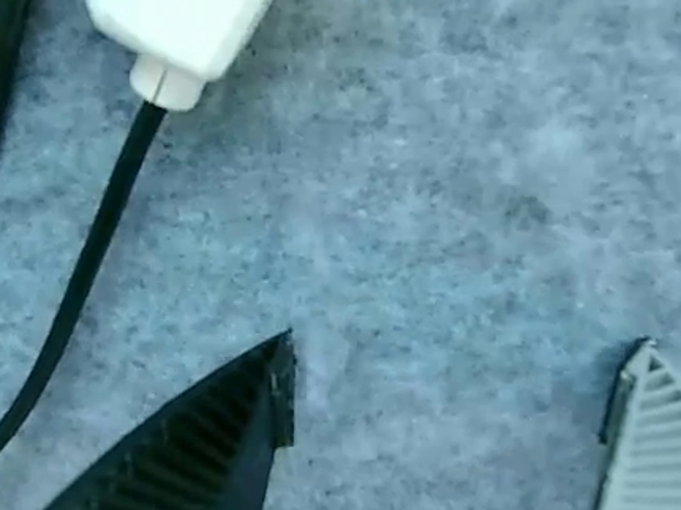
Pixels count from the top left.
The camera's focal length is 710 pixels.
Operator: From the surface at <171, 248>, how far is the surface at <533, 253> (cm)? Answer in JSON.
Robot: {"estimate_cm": 5.9}
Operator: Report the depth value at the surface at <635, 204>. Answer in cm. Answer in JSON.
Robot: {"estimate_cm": 11.1}
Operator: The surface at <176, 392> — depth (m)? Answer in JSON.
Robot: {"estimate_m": 0.122}
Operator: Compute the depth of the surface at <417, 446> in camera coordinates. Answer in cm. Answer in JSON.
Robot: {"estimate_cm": 12.2}
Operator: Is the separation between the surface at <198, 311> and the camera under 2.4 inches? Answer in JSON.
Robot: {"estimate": false}
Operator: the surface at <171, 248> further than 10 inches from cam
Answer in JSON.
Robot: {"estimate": false}
